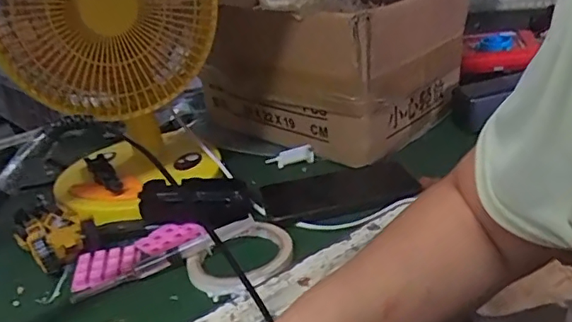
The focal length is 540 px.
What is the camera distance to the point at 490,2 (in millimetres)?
1224

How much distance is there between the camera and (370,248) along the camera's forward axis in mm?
369

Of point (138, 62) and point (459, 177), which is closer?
point (459, 177)

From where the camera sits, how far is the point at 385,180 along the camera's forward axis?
2.114 feet

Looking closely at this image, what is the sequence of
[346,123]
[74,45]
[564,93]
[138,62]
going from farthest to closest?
[346,123] > [138,62] > [74,45] > [564,93]

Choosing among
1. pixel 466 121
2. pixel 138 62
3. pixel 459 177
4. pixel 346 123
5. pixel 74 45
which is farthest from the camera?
pixel 466 121

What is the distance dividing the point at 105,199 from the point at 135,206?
3.5cm

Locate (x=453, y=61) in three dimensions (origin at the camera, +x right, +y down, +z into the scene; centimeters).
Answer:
(22.2, -13.2, 71.4)

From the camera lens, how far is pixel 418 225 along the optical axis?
1.216ft

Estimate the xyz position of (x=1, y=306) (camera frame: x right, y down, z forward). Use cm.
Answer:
(-25.2, 12.9, 48.8)

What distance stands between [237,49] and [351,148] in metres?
0.253

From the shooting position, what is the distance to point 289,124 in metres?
0.685

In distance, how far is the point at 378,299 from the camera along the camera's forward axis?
316 millimetres

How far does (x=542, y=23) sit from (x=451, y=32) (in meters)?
0.485

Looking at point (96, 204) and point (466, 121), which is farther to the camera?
point (466, 121)

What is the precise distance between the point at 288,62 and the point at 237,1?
9.19 inches

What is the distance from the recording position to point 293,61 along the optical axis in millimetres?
588

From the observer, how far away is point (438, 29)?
0.654 m

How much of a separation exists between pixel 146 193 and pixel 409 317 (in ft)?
1.087

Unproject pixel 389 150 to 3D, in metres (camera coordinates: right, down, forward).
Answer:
(0.127, -0.013, 0.663)

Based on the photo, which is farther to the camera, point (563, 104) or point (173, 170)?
point (173, 170)

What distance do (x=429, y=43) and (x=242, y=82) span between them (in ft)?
1.018

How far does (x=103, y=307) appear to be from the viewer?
466mm
